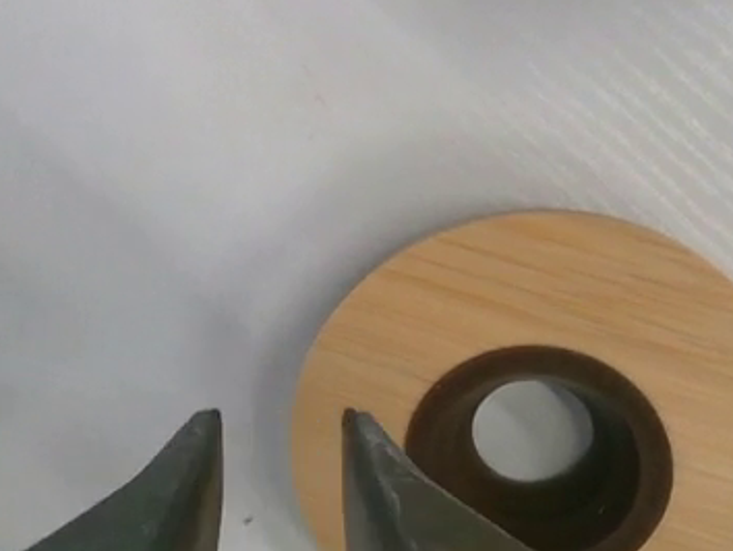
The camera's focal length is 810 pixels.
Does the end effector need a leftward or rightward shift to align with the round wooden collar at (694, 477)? That's right.
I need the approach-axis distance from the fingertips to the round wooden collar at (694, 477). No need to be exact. Something like 1 centimetre.
